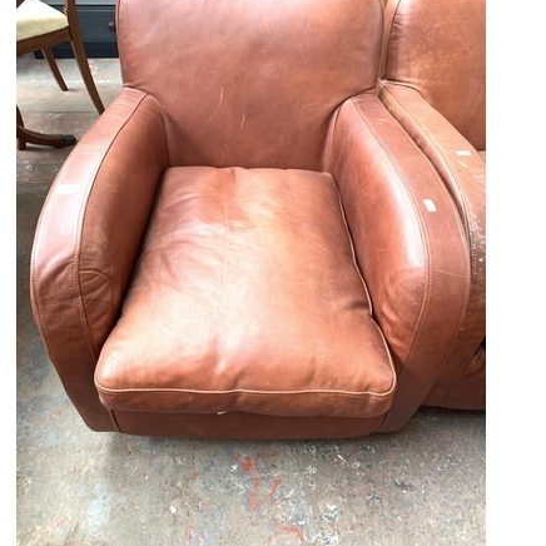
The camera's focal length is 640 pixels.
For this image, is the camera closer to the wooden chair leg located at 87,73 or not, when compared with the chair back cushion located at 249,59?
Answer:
Nope
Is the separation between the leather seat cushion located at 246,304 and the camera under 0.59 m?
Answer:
Nope
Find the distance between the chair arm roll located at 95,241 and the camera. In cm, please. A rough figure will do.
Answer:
Approximately 130 cm
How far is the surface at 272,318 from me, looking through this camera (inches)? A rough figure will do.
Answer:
Approximately 53 in
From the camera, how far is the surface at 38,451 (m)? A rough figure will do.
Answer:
Approximately 1.58 m
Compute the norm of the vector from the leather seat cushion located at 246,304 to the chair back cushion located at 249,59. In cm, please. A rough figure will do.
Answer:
Approximately 69 cm
